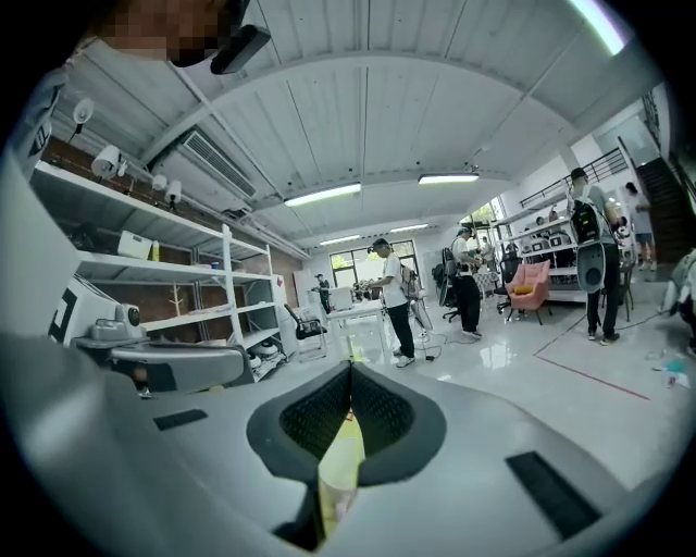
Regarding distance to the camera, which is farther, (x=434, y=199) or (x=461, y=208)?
(x=461, y=208)

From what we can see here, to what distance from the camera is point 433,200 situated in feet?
12.59

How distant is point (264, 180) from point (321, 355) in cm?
316.7

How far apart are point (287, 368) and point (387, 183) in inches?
142.59

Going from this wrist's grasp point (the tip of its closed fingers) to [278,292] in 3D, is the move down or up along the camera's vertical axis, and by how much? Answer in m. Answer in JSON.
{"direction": "down", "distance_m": 0.185}

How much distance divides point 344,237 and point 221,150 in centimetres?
383.8

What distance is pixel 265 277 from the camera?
99.16 inches

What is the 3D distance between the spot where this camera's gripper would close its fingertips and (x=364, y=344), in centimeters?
323.0

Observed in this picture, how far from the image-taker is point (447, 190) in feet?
10.99

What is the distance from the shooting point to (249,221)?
8.871ft

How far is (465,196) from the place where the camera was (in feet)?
11.96

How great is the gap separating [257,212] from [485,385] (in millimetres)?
4253

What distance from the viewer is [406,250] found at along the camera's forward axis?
5.44 metres

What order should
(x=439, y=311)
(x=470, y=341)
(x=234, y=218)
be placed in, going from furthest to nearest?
(x=439, y=311), (x=234, y=218), (x=470, y=341)

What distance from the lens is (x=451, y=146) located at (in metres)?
2.00

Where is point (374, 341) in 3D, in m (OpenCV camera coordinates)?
(0.466, 1.241, 3.171)

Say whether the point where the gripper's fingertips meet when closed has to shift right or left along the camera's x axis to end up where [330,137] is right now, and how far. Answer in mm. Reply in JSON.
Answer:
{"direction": "left", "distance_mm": 273}

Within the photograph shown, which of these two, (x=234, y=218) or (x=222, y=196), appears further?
(x=234, y=218)

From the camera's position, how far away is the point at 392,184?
2.76m

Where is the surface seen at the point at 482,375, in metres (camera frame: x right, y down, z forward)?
(1.354, 0.999, 1.284)

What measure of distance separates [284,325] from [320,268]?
8.640 ft

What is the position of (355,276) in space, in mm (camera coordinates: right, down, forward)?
(114, -83, 5186)

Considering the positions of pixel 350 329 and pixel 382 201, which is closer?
pixel 350 329

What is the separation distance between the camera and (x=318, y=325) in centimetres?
279.4

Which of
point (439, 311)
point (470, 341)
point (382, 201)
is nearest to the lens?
point (470, 341)

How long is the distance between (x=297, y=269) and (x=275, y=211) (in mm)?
2381

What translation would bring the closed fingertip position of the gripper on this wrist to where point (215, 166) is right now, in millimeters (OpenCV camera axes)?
(-1563, -1357, 1243)
